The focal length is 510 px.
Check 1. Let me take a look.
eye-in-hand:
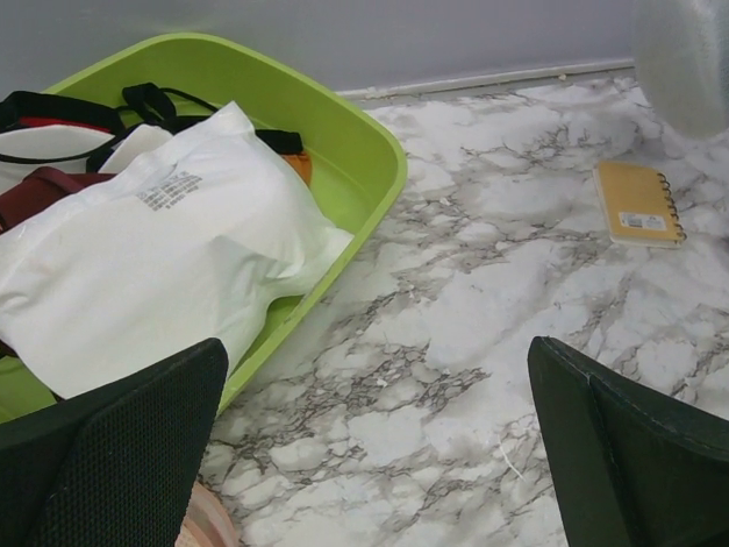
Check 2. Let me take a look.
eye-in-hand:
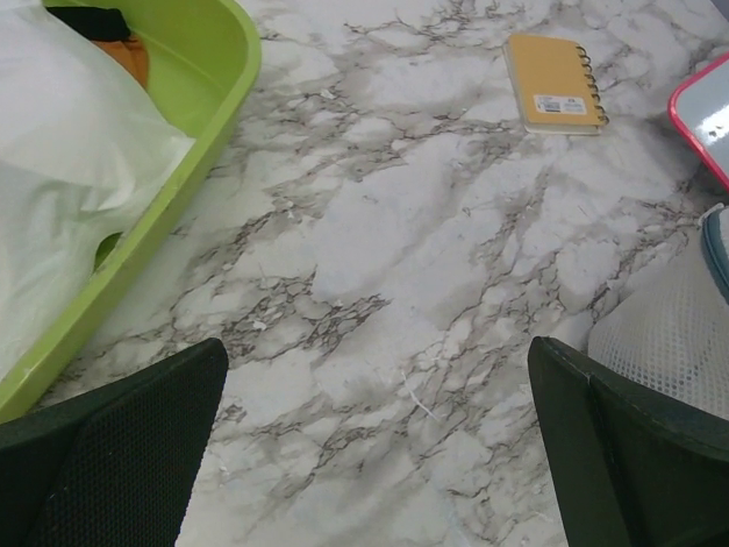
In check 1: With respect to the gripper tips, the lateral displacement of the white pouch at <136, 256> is 6.4 in to the left.
